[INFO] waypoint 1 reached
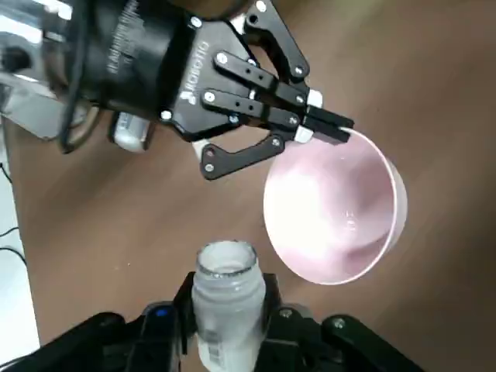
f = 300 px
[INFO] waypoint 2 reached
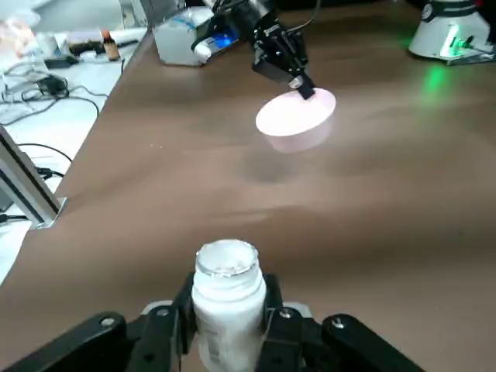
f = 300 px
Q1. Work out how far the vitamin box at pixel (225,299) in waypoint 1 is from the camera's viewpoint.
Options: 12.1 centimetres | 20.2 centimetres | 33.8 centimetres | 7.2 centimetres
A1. 12.1 centimetres

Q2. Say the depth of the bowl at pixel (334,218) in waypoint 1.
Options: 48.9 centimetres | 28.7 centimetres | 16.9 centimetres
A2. 28.7 centimetres

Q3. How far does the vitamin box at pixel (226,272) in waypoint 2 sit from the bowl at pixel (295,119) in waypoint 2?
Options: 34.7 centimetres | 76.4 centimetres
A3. 34.7 centimetres

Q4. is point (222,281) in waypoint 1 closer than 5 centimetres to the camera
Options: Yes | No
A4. No

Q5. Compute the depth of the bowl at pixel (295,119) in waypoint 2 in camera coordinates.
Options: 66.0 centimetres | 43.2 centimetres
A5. 43.2 centimetres

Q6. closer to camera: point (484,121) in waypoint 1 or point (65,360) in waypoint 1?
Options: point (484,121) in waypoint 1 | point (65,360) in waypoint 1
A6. point (65,360) in waypoint 1

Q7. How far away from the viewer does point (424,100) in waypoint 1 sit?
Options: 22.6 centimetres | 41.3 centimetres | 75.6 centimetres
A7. 41.3 centimetres

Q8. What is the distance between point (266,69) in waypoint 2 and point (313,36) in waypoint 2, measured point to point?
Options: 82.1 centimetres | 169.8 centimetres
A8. 82.1 centimetres

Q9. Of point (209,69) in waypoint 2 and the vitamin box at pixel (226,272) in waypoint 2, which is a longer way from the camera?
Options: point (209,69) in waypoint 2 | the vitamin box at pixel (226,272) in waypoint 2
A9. point (209,69) in waypoint 2

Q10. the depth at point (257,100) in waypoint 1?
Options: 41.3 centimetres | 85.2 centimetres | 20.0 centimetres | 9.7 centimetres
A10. 20.0 centimetres

